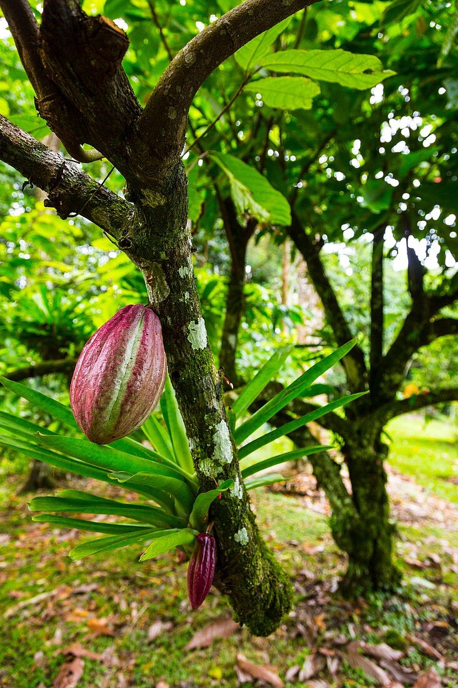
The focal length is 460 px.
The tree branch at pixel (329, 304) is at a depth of 174 cm.
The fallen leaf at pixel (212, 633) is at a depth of 147 cm.
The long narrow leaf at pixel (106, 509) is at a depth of 65 cm.
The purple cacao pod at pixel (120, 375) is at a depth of 49 cm.
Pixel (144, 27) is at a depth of 115 cm.
